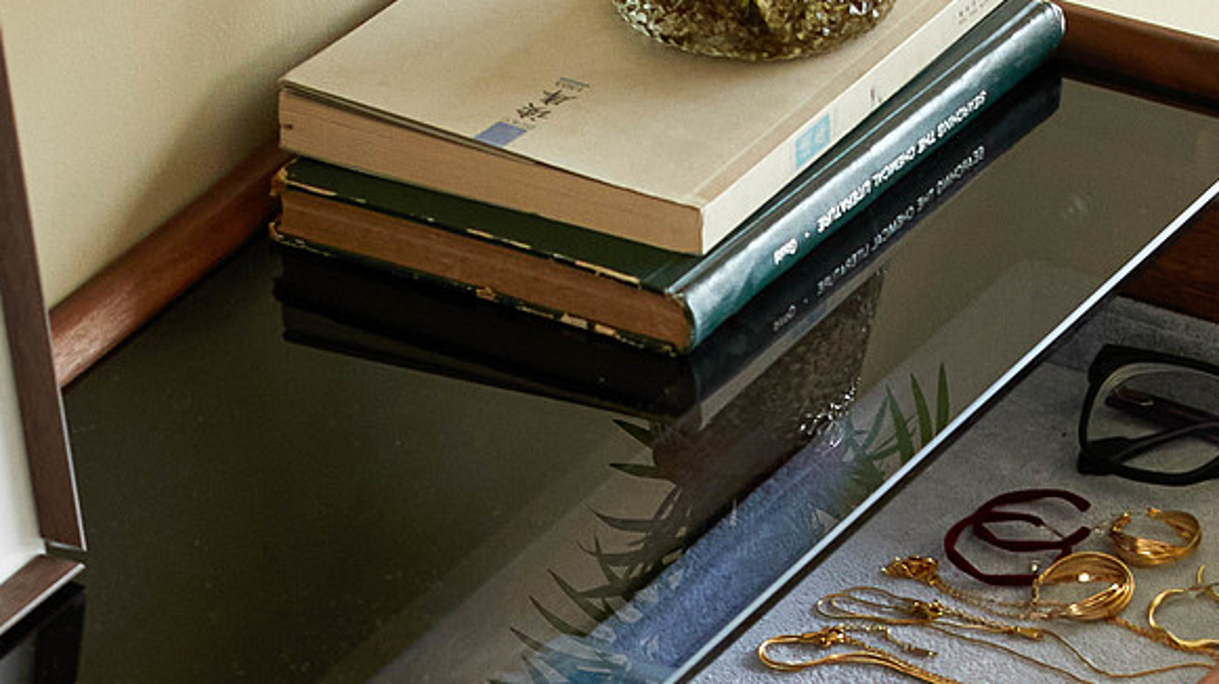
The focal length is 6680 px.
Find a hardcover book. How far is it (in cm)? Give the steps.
Pixel: (661, 273)
Edges: (286, 244), (1052, 72)
Size in pixels = √((1052 - 286)² + (244 - 72)²) = 785 px
Real size ≈ 22.4 cm
Depth = focal length × real size / size in pixels = 6680 × 22.4 / 785 = 190.6 cm
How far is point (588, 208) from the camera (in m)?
1.872
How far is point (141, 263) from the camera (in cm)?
190.1
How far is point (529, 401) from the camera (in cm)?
187.1
